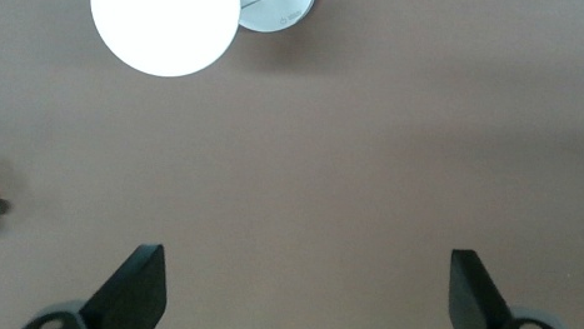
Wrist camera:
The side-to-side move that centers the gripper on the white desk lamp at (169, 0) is 12.5 centimetres to the left.
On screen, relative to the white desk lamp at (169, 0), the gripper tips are lower.
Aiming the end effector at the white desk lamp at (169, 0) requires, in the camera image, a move up.
